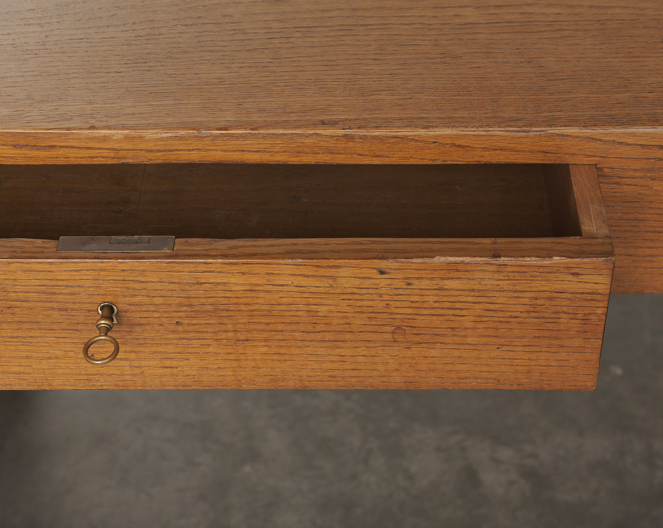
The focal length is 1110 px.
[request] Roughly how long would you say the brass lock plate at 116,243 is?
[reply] Around 7.0 centimetres.
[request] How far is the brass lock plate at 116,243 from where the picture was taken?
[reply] Around 66.8 centimetres.
